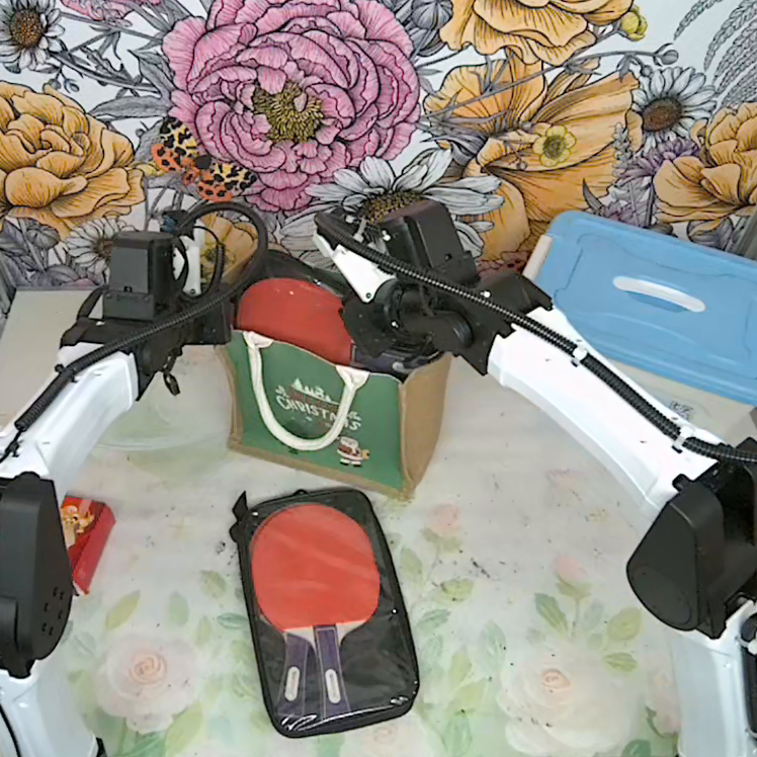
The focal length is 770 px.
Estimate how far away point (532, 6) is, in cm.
93.8
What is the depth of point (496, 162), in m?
1.105
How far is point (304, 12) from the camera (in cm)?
94.3
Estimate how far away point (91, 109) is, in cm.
104.1
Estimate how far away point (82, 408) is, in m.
0.591
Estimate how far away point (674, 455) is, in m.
0.538
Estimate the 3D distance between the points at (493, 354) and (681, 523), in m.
0.193
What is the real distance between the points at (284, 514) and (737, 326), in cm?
60.9
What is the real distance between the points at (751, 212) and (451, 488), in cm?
63.9
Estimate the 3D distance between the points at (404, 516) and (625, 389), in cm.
47.9
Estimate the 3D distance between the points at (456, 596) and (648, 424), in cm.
44.4
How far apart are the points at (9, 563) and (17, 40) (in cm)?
73.2
